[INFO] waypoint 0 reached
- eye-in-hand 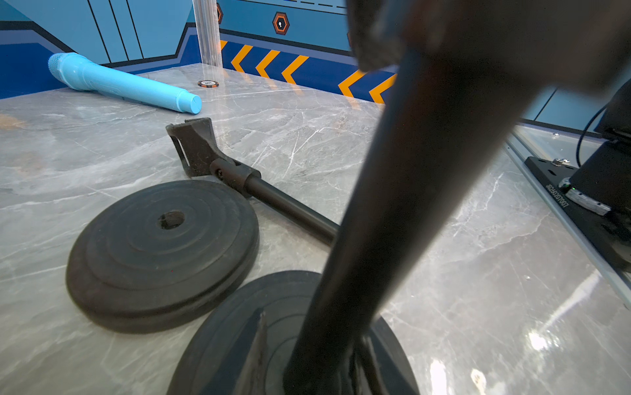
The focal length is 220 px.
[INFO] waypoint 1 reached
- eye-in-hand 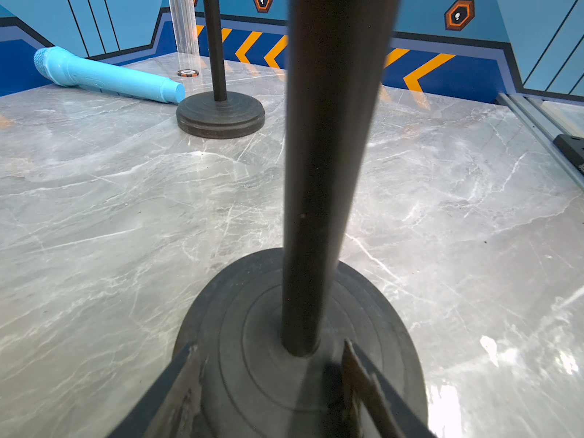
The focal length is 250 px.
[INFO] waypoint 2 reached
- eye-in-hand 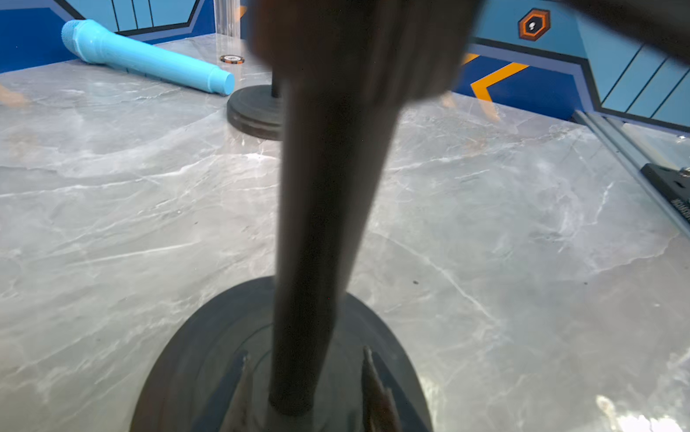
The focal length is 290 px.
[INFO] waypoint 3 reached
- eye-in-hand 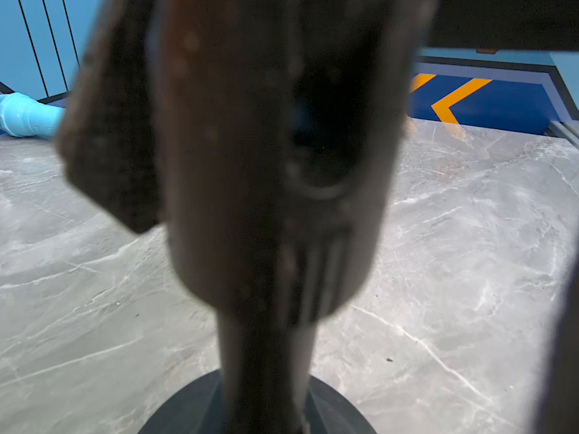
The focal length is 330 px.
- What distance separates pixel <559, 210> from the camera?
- Roughly 13.0 inches
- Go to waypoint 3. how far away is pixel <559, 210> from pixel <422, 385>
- Roughly 10.1 inches
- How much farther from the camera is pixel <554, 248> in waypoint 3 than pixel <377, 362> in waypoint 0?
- 8.4 inches
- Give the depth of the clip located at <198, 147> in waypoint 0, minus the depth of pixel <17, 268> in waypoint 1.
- 2.4 inches
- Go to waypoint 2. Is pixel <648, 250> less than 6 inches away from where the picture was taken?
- No
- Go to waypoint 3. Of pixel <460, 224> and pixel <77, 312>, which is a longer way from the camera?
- Pixel <460, 224>
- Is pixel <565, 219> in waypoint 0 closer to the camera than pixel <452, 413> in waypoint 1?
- No
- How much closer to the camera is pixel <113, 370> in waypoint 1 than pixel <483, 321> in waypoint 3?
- 4.1 inches
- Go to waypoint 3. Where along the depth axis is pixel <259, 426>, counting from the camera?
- Roughly 2.5 inches
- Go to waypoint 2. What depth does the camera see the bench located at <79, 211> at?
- Roughly 6.8 inches
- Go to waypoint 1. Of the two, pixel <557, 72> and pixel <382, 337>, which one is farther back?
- Pixel <557, 72>
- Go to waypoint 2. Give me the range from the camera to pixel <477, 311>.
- Roughly 7.3 inches
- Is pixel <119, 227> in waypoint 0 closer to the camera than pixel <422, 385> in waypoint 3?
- Yes
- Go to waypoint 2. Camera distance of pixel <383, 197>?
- Roughly 10.0 inches
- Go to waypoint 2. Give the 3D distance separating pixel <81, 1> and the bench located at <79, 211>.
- Roughly 16.2 inches
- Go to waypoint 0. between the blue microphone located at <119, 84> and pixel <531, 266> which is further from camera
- The blue microphone located at <119, 84>
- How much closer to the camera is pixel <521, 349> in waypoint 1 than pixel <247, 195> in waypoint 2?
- 3.0 inches
